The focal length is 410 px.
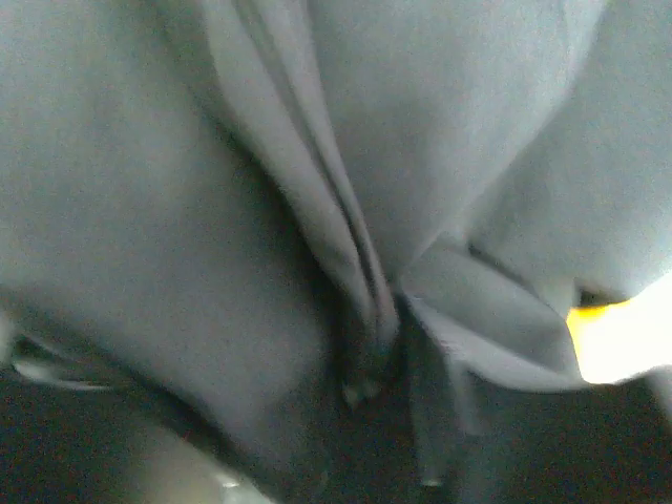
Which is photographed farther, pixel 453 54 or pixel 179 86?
pixel 453 54

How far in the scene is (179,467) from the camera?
74 mm

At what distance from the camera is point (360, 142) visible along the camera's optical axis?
0.115 metres

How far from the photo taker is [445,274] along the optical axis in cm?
14.4

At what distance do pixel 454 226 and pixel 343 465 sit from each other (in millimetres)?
86

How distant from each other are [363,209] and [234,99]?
48 mm

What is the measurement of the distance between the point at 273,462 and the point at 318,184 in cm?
7.9

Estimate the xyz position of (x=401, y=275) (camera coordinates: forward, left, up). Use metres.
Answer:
(0.140, -0.022, -0.008)

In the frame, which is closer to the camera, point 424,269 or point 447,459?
point 447,459

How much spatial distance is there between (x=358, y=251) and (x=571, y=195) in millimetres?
88

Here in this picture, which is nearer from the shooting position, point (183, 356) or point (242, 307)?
point (183, 356)

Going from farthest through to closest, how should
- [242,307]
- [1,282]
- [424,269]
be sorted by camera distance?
1. [424,269]
2. [242,307]
3. [1,282]

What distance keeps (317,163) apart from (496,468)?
0.075 metres

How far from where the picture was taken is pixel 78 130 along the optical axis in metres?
0.084

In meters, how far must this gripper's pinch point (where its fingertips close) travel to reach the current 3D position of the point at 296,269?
0.040

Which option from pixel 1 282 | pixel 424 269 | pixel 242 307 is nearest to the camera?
pixel 1 282

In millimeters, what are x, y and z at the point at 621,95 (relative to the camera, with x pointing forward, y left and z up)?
(134, -94, 52)

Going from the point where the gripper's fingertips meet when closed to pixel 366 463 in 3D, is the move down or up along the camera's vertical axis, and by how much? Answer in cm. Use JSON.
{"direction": "down", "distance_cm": 4.6}

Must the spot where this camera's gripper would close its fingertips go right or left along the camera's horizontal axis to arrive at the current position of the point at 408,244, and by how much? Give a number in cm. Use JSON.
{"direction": "right", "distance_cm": 2.6}

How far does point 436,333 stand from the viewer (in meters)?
0.102

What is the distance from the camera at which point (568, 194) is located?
0.147m

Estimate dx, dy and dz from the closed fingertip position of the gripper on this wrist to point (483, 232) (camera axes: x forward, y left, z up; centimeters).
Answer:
(0.3, -5.7, 2.5)

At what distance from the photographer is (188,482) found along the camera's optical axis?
3.14 inches

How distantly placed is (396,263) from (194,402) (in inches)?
3.00

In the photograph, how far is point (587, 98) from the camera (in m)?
0.137

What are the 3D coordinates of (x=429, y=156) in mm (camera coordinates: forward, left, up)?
(122, -27, 28)

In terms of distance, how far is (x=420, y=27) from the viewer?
4.19 inches
